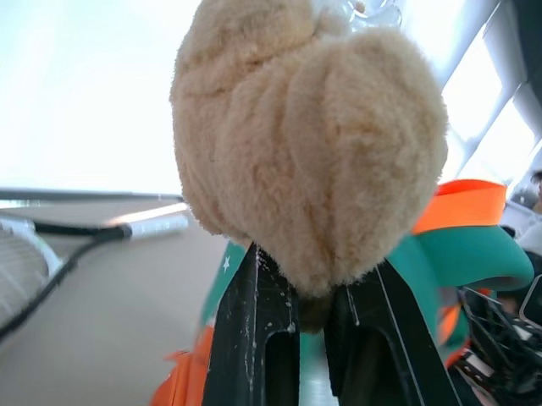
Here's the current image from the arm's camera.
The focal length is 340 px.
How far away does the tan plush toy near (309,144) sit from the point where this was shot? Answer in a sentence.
From where the picture was taken, the tan plush toy near (309,144) is about 0.057 m away.

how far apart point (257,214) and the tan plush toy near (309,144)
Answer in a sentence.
The distance of point (257,214) from the tan plush toy near (309,144) is about 0.017 m.

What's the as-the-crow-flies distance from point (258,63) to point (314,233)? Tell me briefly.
The distance of point (258,63) from point (314,233) is about 0.036 m.

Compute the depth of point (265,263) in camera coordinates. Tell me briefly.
Point (265,263) appears at a camera distance of 0.064 m.

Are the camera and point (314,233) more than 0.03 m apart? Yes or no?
yes

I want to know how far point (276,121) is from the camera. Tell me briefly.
Point (276,121) sits 0.061 m from the camera.

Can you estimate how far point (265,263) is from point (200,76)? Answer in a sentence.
A straight line from point (200,76) to point (265,263) would be 0.043 m long.

